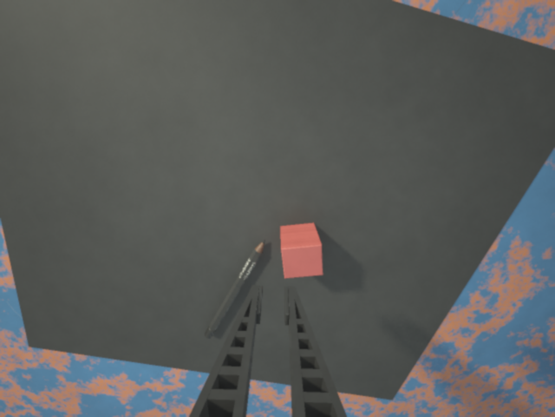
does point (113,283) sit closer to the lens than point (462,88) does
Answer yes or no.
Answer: No.
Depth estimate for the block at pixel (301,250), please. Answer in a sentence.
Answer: I'd say 0.189 m.
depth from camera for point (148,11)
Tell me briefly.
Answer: Roughly 0.167 m from the viewpoint.
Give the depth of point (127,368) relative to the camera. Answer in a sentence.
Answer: The camera is 0.305 m from point (127,368).
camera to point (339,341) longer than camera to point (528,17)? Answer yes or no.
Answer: Yes.
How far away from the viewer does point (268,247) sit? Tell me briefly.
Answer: Depth: 0.238 m.
